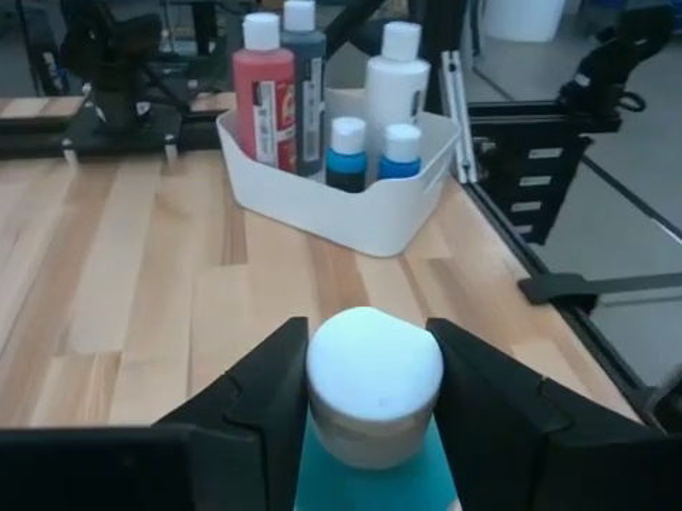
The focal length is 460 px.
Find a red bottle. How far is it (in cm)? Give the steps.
Position in the image: (262, 61)
Opposite edges: (236, 93), (293, 91)
Apparent size = √((293 − 236)² + (93 − 91)²) = 57 px
Real size ≈ 4.6 cm
Distance = focal length × real size ÷ apparent size = 460 × 4.6 ÷ 57 = 37.1 cm
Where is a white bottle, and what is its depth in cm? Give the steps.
Position in the image: (397, 70)
Opposite edges: (364, 98), (423, 109)
Apparent size = √((423 − 364)² + (109 − 98)²) = 60 px
Real size ≈ 4.8 cm
Distance = focal length × real size ÷ apparent size = 460 × 4.8 ÷ 60 = 36.8 cm
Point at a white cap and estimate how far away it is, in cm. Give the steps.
Position in the image: (399, 30)
Opposite edges: (382, 39), (418, 42)
Apparent size = √((418 − 382)² + (42 − 39)²) = 36 px
Real size ≈ 2.7 cm
Distance = focal length × real size ÷ apparent size = 460 × 2.7 ÷ 36 = 34.5 cm
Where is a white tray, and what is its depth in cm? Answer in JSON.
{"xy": [371, 220], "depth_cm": 37.2}
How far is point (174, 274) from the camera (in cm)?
37.2
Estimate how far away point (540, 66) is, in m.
3.675
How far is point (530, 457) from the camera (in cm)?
6.3
